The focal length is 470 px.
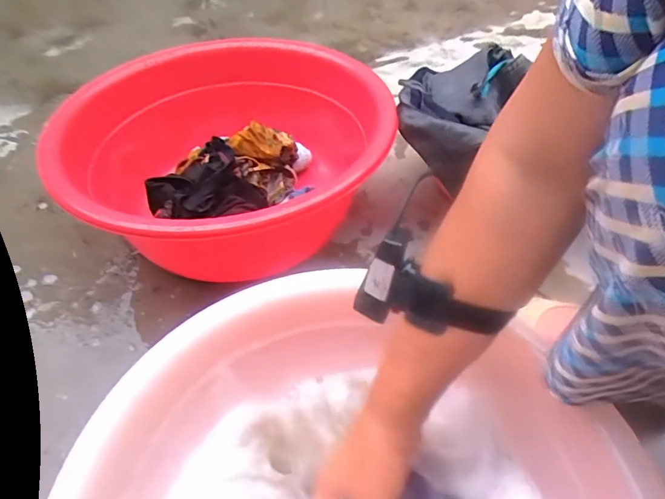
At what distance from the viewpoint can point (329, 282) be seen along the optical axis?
1.434 ft

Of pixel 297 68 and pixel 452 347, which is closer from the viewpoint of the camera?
pixel 452 347

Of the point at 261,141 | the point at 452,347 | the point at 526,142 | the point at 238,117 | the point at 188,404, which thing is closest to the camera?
the point at 526,142

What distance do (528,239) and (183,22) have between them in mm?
1195

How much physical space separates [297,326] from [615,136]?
1.028ft

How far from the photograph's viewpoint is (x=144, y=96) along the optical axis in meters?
0.725

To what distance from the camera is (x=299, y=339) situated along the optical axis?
1.461 feet

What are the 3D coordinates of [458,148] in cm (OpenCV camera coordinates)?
(14.6, -11.7, 53.9)

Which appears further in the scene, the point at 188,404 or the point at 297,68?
the point at 297,68

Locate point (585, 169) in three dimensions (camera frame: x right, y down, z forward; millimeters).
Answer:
(150, -47, 275)

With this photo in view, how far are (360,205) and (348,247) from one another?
0.085 m

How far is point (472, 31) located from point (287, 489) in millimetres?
1109

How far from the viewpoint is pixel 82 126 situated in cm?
63.0

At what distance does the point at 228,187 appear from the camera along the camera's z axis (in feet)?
2.100

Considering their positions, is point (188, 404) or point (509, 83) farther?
point (509, 83)

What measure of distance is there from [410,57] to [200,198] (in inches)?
26.53

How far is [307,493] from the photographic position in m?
0.416

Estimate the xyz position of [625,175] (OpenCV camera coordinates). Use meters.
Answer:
(0.116, -0.029, 0.184)

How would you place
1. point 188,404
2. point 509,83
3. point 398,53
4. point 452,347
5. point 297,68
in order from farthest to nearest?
1. point 398,53
2. point 297,68
3. point 509,83
4. point 188,404
5. point 452,347

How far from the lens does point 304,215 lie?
49.3 cm

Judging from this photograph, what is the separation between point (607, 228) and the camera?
209 mm

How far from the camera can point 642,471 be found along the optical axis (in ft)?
1.013

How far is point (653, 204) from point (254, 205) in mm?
538
